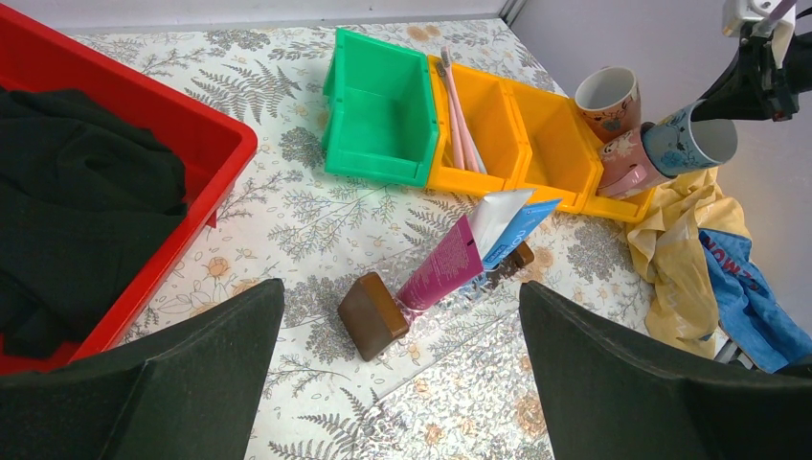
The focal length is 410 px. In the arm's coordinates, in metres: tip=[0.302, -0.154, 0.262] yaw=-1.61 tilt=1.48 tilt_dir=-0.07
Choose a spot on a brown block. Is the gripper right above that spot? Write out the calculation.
Brown block: at (376, 325)
Spot straight below the gripper: (298, 415)
Gap right in the picture ≈ 0.046 m
Gap up in the picture ≈ 0.062 m
Picture right, in the arm's axes = (cos(yaw), sin(yaw)) = (cos(-1.61), sin(-1.61)) = (-0.039, -0.999)
Picture up, in the arm's axes = (-sin(yaw), cos(yaw)) = (0.999, -0.039)
Move = gap right × picture right + gap up × picture up = 0.046 × (-0.039, -0.999) + 0.062 × (0.999, -0.039) = (0.060, -0.048) m
Goal = tip + move = (0.302, -0.154) + (0.060, -0.048) = (0.362, -0.202) m
Distance to move = √(0.060² + (-0.048)²) = 0.077 m
Lined up (within 0.02 m)? 0.077 ≥ 0.02, so no
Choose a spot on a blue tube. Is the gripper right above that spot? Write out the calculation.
Blue tube: at (533, 213)
Spot straight below the gripper: (298, 415)
Gap right in the picture ≈ 0.153 m
Gap up in the picture ≈ 0.144 m
Picture right, in the arm's axes = (cos(yaw), sin(yaw)) = (cos(-1.61), sin(-1.61)) = (-0.039, -0.999)
Picture up, in the arm's axes = (-sin(yaw), cos(yaw)) = (0.999, -0.039)
Move = gap right × picture right + gap up × picture up = 0.153 × (-0.039, -0.999) + 0.144 × (0.999, -0.039) = (0.138, -0.158) m
Goal = tip + move = (0.302, -0.154) + (0.138, -0.158) = (0.440, -0.312) m
Distance to move = √(0.138² + (-0.158)²) = 0.210 m
Lined up (within 0.02 m)? 0.210 ≥ 0.02, so no
